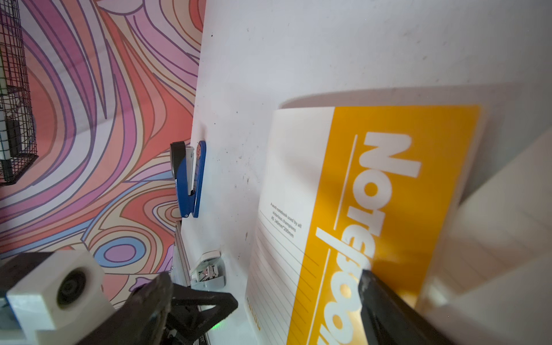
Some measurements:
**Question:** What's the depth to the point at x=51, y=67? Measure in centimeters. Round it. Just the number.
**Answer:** 36

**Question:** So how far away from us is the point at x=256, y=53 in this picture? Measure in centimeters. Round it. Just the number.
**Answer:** 23

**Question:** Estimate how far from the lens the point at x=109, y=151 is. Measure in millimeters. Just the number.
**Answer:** 456

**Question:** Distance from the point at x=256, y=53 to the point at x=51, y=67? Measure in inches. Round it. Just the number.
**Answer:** 17

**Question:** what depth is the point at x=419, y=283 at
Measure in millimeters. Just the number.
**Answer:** 93

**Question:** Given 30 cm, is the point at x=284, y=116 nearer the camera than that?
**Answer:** yes

